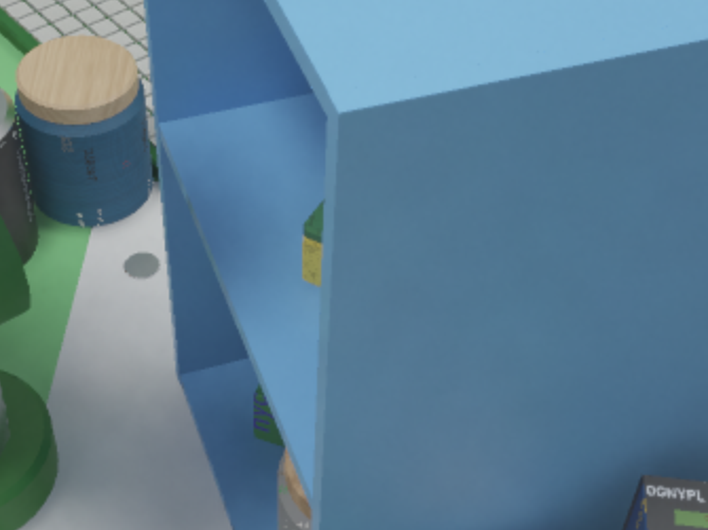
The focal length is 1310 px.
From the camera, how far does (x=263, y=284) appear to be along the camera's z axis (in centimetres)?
55.1

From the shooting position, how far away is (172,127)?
0.620 metres

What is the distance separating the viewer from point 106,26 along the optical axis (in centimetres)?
97.3

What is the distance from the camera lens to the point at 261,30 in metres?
0.605

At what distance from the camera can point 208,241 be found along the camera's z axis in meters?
0.567

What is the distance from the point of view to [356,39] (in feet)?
1.181

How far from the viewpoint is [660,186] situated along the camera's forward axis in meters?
0.405
